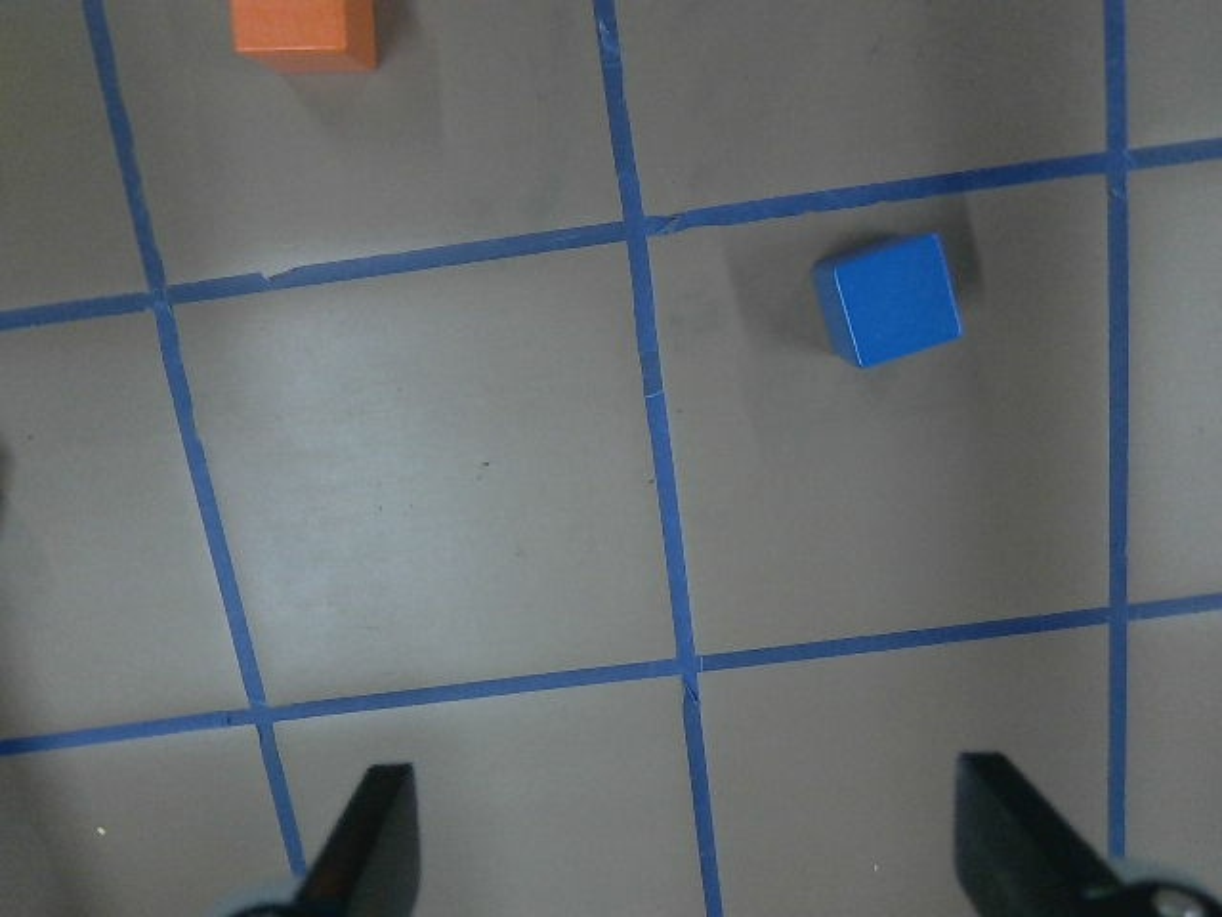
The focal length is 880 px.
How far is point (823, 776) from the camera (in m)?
0.513
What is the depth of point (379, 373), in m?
0.461
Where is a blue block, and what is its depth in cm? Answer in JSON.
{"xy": [884, 295], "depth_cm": 39.9}
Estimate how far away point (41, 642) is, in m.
0.498
